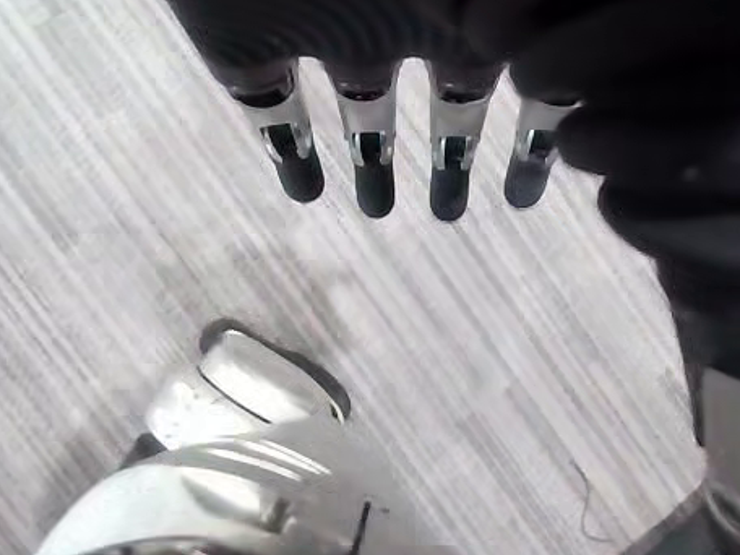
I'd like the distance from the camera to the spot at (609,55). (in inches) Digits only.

2.2

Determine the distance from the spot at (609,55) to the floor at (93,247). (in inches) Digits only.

23.6

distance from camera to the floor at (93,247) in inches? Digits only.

22.2

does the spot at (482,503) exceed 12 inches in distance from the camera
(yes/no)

Yes

